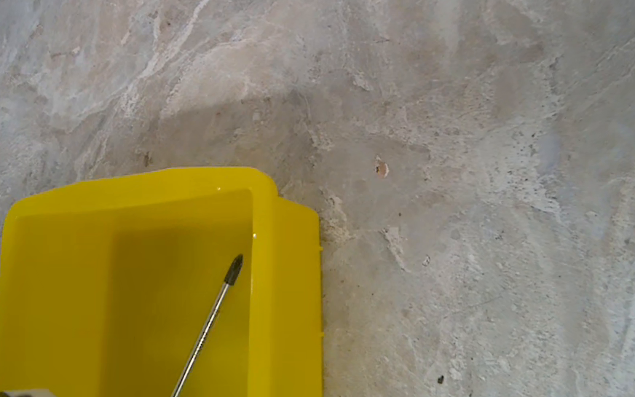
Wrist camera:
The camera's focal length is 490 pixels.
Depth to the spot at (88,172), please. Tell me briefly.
From the lens, the spot at (88,172) is about 38.0 cm away.
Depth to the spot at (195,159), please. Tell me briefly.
From the lens, the spot at (195,159) is about 33.5 cm away.
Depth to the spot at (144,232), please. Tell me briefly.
From the lens, the spot at (144,232) is about 33.8 cm away.
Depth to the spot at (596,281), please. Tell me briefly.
From the lens, the spot at (596,281) is about 22.4 cm away.
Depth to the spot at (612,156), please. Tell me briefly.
From the lens, the spot at (612,156) is about 22.7 cm away.
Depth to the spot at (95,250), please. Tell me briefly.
From the lens, the spot at (95,250) is about 33.6 cm away.
